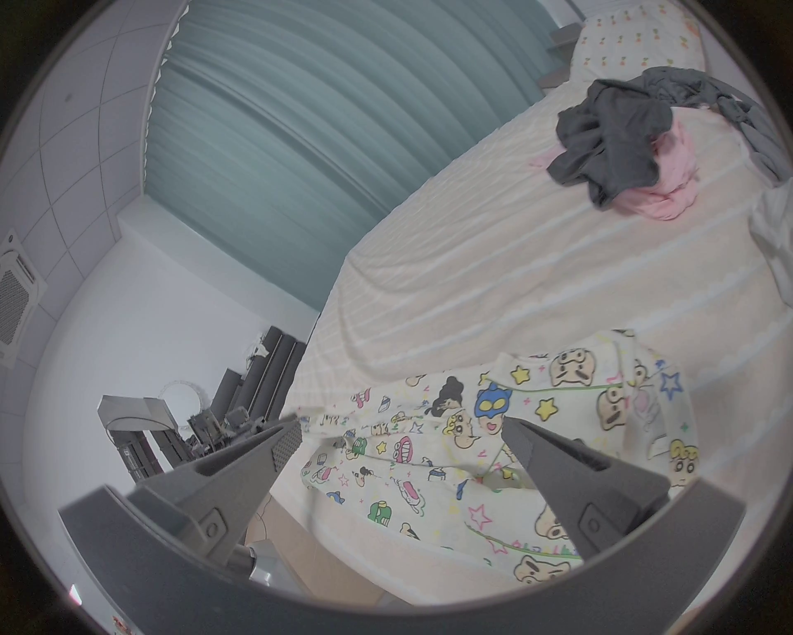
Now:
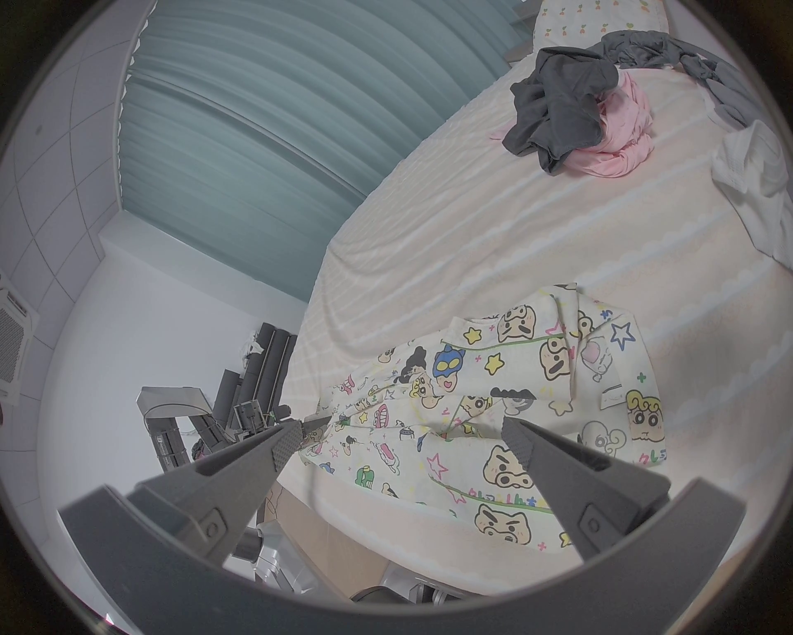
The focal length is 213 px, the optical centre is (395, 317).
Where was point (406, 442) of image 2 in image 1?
[436, 484]
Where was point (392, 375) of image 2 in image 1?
[422, 405]
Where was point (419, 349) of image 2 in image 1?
[452, 379]
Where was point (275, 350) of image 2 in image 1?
[279, 356]
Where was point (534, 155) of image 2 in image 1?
[582, 187]
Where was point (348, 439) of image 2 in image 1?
[363, 470]
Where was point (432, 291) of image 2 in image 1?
[469, 319]
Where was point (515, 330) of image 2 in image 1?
[572, 374]
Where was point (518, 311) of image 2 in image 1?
[575, 354]
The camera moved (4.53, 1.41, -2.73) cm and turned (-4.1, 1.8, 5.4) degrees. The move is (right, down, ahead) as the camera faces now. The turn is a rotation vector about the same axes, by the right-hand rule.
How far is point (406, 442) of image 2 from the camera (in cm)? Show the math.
Match in image 1: (436, 484)
Lens distortion: too large to triangulate
Depth by eye ≈ 25.9 cm
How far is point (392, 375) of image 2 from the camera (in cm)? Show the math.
Match in image 1: (422, 405)
Lens distortion: small
Corrected for the turn = (422, 405) rotated by (4.1, -1.8, -5.4) degrees = (422, 385)
Shift in x = 422 − 392 = 30 px
Pixels from centre = 422 − 395 = 27 px
Depth = (focal length × move right − pixels from centre × move ahead) ÷ shift = (213 × 4.53 − 27 × (-2.73)) ÷ 30 = (964.89 − (-73.71)) ÷ 30 = 1038.6 ÷ 30 = 34.6 cm
